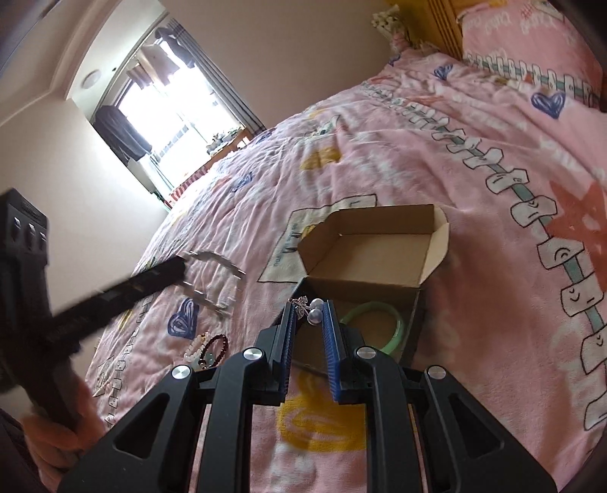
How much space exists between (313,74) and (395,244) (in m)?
1.79

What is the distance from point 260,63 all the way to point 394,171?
1.80 m

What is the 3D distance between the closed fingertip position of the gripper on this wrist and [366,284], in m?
0.13

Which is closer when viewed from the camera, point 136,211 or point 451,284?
point 451,284

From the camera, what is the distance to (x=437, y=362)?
169 mm

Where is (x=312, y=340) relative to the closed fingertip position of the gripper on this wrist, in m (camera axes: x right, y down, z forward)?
(0.007, 0.069, 0.129)

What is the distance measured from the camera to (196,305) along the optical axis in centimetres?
45.3

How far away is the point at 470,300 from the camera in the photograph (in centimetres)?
18.7

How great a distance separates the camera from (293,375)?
9.42 inches

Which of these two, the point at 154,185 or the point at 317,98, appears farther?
the point at 154,185

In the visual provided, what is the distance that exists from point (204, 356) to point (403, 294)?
0.33m

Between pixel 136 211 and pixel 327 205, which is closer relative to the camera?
pixel 327 205

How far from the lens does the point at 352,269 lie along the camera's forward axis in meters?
0.28

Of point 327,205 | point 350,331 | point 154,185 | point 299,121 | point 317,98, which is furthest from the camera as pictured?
point 154,185

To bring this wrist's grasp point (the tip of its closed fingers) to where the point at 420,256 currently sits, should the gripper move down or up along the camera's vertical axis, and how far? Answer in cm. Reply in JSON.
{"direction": "up", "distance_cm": 2.9}

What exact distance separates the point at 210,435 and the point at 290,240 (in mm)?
386

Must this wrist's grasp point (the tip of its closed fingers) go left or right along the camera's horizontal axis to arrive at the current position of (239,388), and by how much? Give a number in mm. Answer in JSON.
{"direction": "left", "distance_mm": 22}

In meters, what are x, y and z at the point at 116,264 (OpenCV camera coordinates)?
(-1.631, 0.126, 1.516)

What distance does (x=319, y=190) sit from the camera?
0.49m

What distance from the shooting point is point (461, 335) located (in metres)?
0.17

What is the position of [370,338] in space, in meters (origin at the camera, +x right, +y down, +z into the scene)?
(0.069, 0.095, 0.230)

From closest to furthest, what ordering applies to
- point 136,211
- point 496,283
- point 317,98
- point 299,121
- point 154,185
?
point 496,283 < point 299,121 < point 317,98 < point 136,211 < point 154,185

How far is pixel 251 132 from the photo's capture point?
2337mm

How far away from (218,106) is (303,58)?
1.39 meters

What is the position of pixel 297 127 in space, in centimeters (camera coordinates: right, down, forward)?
(-3.6, -57.4, 98.2)

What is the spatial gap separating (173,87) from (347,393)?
127.31 inches

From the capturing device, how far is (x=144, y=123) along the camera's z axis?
218.5 centimetres
